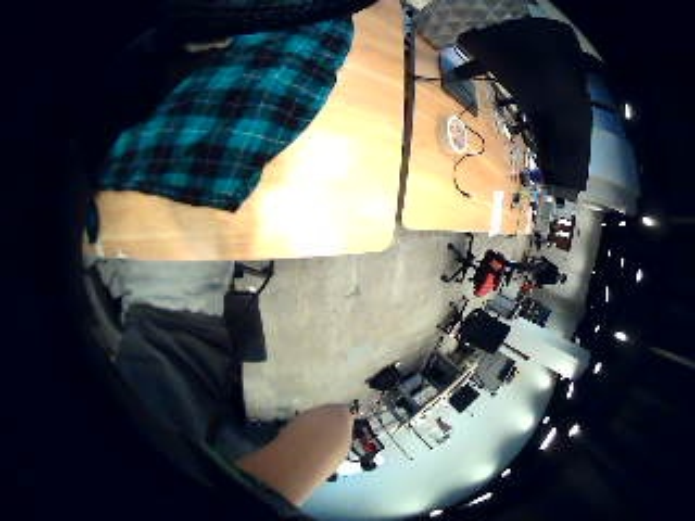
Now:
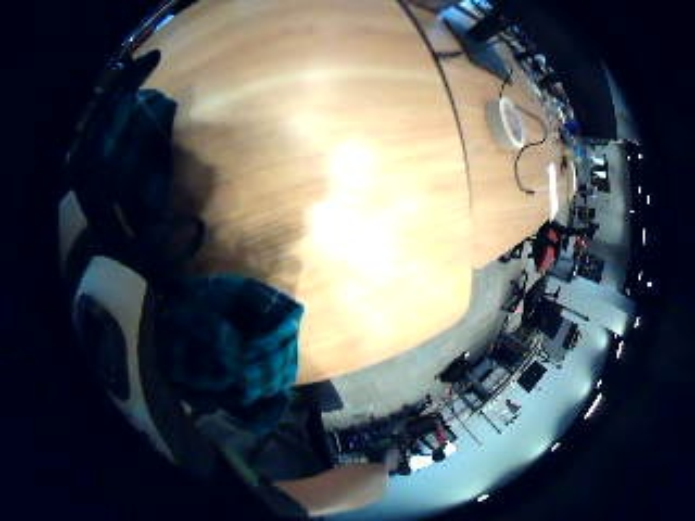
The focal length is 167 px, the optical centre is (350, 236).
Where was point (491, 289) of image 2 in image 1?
[429, 305]
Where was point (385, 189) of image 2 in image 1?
[346, 125]
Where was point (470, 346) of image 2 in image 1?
[402, 356]
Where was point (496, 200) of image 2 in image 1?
[429, 183]
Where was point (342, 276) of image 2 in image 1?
[308, 158]
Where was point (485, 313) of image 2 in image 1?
[421, 327]
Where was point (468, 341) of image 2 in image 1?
[400, 350]
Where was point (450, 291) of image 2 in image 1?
[376, 212]
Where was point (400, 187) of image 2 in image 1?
[355, 128]
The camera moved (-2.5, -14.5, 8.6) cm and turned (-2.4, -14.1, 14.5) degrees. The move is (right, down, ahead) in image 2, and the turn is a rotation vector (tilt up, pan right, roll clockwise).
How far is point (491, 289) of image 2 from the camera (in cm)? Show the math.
Match in image 1: (429, 305)
Lens distortion: too large to triangulate
Depth ~ 147.6 cm
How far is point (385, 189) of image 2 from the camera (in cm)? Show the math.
Match in image 1: (346, 125)
Lens distortion: too large to triangulate
Depth ~ 14.0 cm
